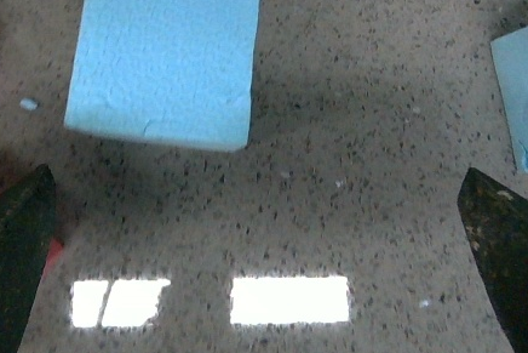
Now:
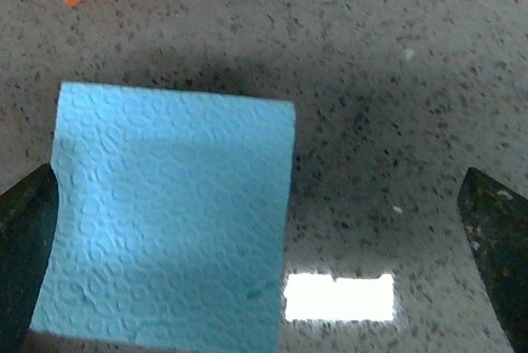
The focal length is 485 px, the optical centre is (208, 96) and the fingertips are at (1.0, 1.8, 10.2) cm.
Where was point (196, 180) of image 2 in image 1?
[190, 20]
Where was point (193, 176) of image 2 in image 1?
[188, 18]
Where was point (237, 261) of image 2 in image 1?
[220, 76]
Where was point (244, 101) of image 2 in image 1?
out of view
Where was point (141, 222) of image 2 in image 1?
[149, 50]
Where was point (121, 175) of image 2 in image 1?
[135, 16]
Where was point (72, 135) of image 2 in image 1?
out of view
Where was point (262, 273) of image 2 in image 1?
[237, 84]
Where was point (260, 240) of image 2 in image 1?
[236, 63]
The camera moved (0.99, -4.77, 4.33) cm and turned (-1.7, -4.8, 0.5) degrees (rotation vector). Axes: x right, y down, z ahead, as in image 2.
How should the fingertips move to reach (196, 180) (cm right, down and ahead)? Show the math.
In image 1: (190, 20)
Lens distortion: small
Without the rotation = (190, 20) rotated by (1.7, 4.8, -0.5) degrees = (230, 5)
Disparity in y = 5 − 180 = -175 px
Pixels from centre = 5 − 96 = -91 px
Depth = (focal length × move down − pixels from centre × move ahead) / disparity = (485 × (-4.77) − (-91) × 4.33) / (-175) = (-2313.45 − (-394.03)) / (-175) = -1919.42 / (-175) = 11.0 cm
Right of the camera = (x − centre x) × depth / focal length = (196 − 208) × 11.0 / 485 = -0.3 cm
Down from the camera = (y − centre y) × depth / focal length = (180 − 96) × 11.0 / 485 = 1.9 cm
Offset = (right, down, depth) − fingertips = (-0.3, 1.9, 11.0) − (1.0, 1.8, 10.2) = (-1.3, 0.1, 0.8) cm
Between the fingers? maybe
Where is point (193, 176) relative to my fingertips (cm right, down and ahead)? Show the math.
In image 1: (188, 18)
Lens distortion: small
Without the rotation = (188, 18) rotated by (1.7, 4.8, -0.5) degrees = (228, 3)
Disparity in y = 3 − 176 = -173 px
Pixels from centre = 3 − 96 = -93 px
Depth = (focal length × move down − pixels from centre × move ahead) / disparity = (485 × (-4.77) − (-93) × 4.33) / (-173) = (-2313.45 − (-402.69)) / (-173) = -1910.76 / (-173) = 11.0 cm
Right of the camera = (x − centre x) × depth / focal length = (193 − 208) × 11.0 / 485 = -0.3 cm
Down from the camera = (y − centre y) × depth / focal length = (176 − 96) × 11.0 / 485 = 1.8 cm
Offset = (right, down, depth) − fingertips = (-0.3, 1.8, 11.0) − (1.0, 1.8, 10.2) = (-1.3, 0.0, 0.8) cm
Between the fingers? maybe
